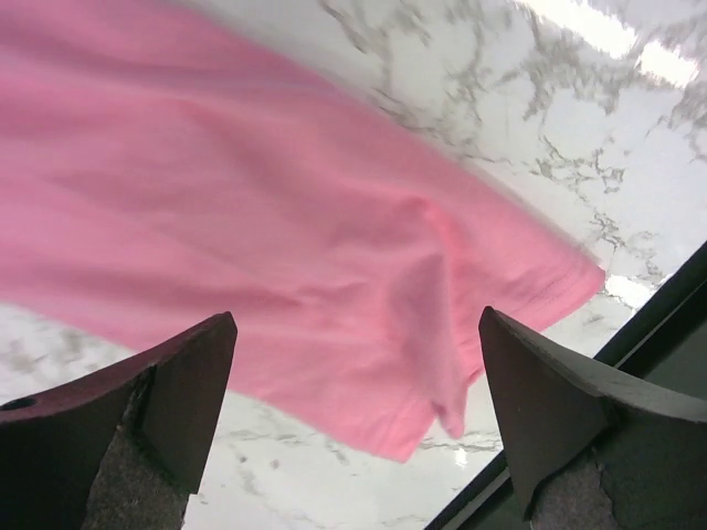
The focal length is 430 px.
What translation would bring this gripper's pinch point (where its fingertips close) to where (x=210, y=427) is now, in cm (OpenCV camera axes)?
(-4.2, 2.9, -2.2)

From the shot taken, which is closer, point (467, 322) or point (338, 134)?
point (338, 134)

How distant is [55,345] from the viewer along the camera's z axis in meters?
0.289

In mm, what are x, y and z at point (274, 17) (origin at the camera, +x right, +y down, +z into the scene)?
(-35, -103, 178)

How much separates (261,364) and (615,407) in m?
0.237

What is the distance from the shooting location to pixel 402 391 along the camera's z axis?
281 mm

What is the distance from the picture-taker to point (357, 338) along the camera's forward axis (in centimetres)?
26.1

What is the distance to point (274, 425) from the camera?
12.22 inches

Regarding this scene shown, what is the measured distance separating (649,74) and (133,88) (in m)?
0.225

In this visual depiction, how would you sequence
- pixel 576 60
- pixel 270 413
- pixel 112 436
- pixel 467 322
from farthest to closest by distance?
pixel 270 413 → pixel 467 322 → pixel 576 60 → pixel 112 436

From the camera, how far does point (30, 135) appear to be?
214mm

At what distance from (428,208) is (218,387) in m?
0.131

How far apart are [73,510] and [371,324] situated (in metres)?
0.192

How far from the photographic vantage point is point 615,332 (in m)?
0.244

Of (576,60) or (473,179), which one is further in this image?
(473,179)

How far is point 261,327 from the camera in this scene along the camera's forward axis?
10.34 inches

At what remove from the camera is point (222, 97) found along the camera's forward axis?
196 millimetres

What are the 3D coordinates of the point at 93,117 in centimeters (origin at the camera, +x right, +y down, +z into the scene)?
(-12.8, -7.2, 20.6)

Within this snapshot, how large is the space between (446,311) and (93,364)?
24.2 cm

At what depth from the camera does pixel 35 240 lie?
24.6cm

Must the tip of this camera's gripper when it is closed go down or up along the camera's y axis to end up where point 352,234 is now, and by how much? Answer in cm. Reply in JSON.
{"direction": "up", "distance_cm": 3.5}

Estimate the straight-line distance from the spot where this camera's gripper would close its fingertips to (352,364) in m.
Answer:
0.131

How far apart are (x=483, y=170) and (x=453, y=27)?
63mm

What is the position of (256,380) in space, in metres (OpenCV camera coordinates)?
(-0.068, 0.076, 0.287)

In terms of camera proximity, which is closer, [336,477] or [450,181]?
[450,181]

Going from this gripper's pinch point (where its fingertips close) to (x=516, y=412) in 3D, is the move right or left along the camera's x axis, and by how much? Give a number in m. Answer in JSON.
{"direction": "right", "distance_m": 0.044}

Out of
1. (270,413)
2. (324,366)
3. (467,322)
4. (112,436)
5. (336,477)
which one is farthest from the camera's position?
(336,477)
